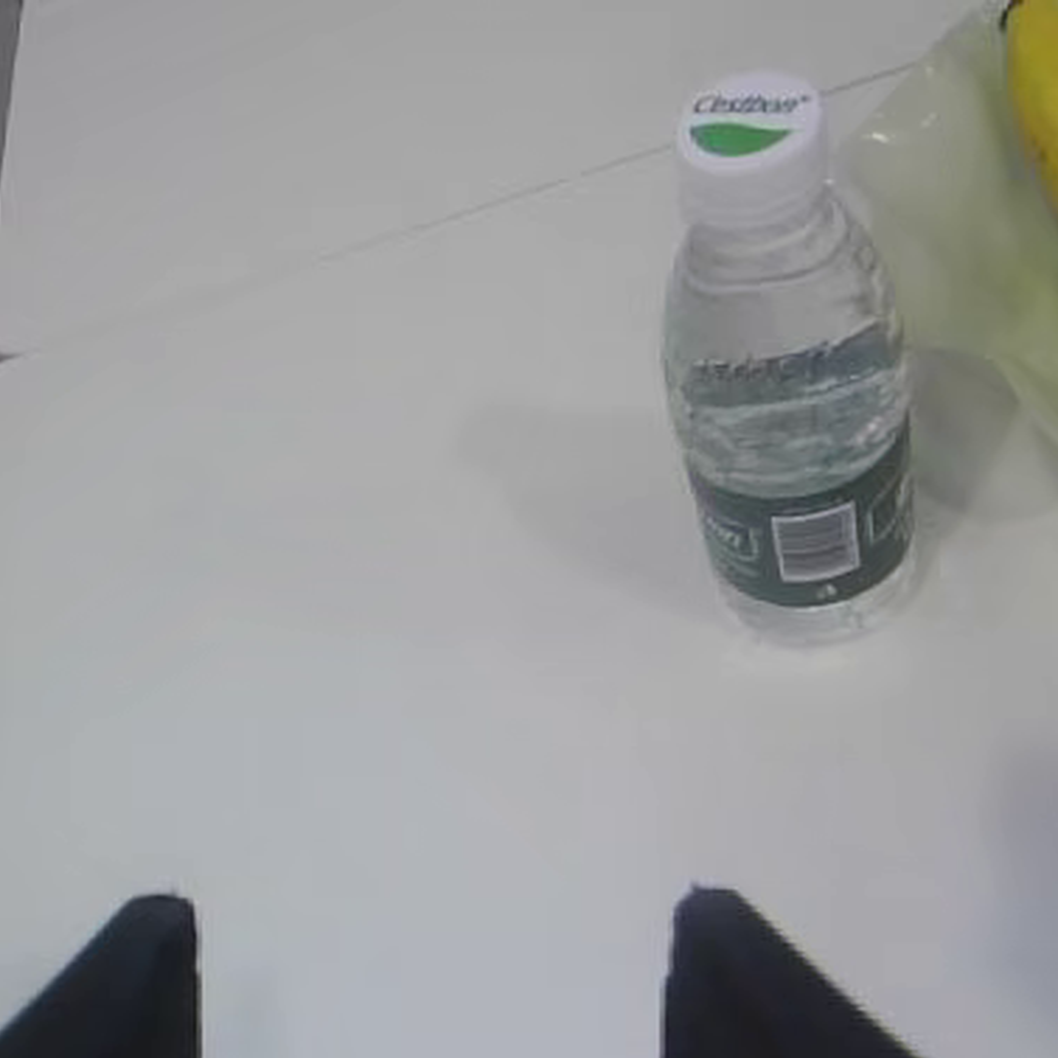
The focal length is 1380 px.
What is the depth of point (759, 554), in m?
0.371
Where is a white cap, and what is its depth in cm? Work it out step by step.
Position in the image: (753, 152)
Endpoints: (754, 74), (754, 225)
Apparent size = 225 - 74 = 151 px
Real size ≈ 3.0 cm
Depth = focal length × real size / apparent size = 1380 × 3.0 / 151 = 27.4 cm
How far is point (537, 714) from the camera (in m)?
0.428
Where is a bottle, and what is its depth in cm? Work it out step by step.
Position in the image: (784, 352)
Endpoints: (665, 385), (900, 332)
Apparent size = √((900 - 665)² + (385 - 332)²) = 241 px
Real size ≈ 5.5 cm
Depth = focal length × real size / apparent size = 1380 × 5.5 / 241 = 31.5 cm
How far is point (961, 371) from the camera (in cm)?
44.2
